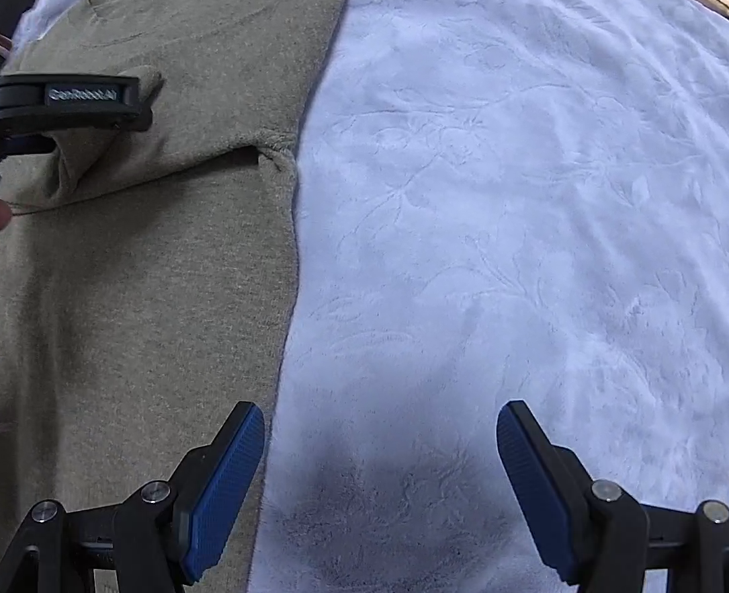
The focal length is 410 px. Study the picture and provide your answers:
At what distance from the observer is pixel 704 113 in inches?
8.84

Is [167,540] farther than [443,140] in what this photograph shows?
No

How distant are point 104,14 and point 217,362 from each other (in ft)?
1.183

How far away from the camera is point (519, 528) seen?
18.6 cm

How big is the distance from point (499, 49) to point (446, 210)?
13.6 cm

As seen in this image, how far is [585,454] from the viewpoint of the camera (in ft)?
0.633

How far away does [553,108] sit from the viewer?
23.7 centimetres

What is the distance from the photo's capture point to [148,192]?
23.5 cm

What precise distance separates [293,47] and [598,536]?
29.7 centimetres

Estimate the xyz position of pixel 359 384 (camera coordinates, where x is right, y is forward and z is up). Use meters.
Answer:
(-0.003, 0.207, -0.045)

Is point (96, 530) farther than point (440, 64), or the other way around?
point (440, 64)

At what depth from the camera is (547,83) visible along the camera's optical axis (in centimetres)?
23.9

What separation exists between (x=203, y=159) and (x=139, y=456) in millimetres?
182

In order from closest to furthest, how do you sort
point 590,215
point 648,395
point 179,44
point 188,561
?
point 188,561 < point 648,395 < point 590,215 < point 179,44

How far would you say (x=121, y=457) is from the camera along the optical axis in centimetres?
19.7

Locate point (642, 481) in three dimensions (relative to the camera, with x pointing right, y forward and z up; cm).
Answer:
(16.4, 18.6, -11.0)

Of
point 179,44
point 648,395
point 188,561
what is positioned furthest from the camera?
point 179,44

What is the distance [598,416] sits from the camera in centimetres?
19.8

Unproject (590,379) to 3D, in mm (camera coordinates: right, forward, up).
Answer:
(127, 204, -46)

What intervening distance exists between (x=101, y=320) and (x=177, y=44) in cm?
21.5

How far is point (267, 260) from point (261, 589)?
0.608 ft

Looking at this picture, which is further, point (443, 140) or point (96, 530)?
point (443, 140)

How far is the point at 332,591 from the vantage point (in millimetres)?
179
